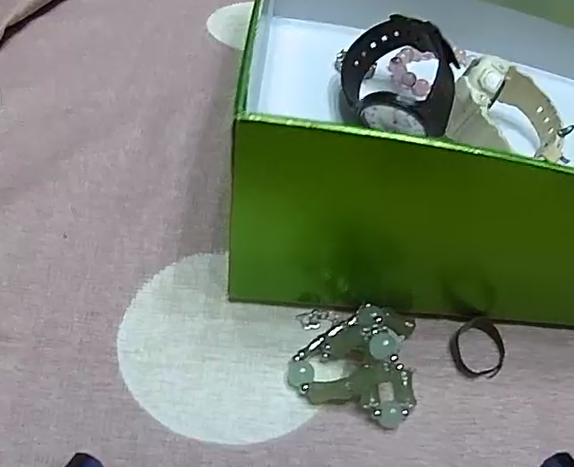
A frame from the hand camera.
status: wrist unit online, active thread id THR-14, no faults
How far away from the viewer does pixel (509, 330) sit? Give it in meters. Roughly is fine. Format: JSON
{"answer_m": 0.18}

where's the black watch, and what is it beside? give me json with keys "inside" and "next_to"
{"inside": "green box", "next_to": "cream-coloured watch"}

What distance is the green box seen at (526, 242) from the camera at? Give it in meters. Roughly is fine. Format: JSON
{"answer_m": 0.14}

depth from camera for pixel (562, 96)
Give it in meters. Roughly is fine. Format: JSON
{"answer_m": 0.30}

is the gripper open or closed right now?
open, tips wide apart

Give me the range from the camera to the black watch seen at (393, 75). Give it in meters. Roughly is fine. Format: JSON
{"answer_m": 0.27}

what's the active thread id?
it's THR-14

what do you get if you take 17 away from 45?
taking 17 away from 45 leaves 28.

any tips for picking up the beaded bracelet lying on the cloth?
grip it gently around a few beads and lift slowly so it doesn't snag or snap.

